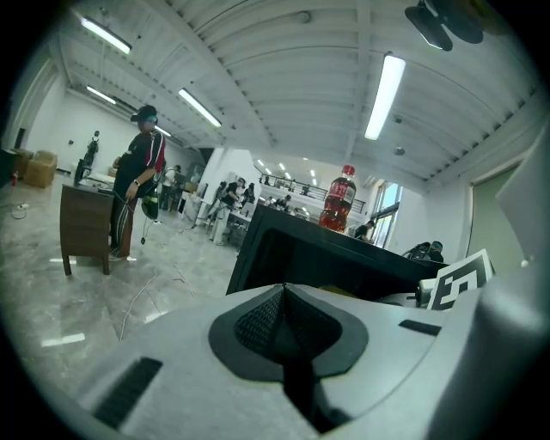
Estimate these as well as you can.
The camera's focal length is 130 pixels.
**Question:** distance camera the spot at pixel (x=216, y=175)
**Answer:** 3.67 m

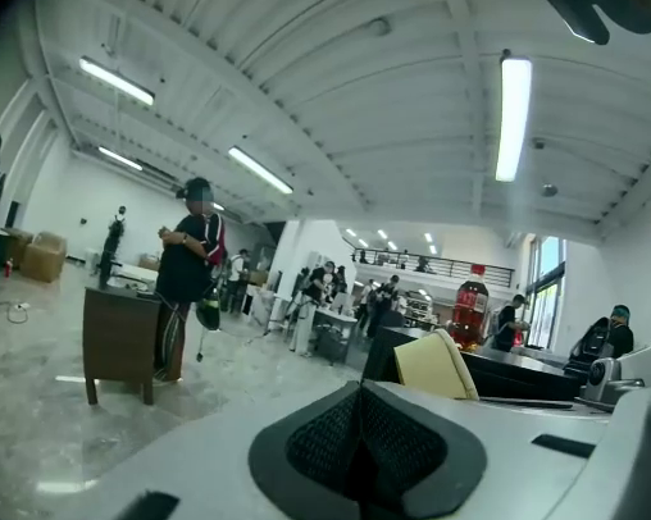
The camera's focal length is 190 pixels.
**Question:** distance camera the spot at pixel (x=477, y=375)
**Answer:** 0.20 m

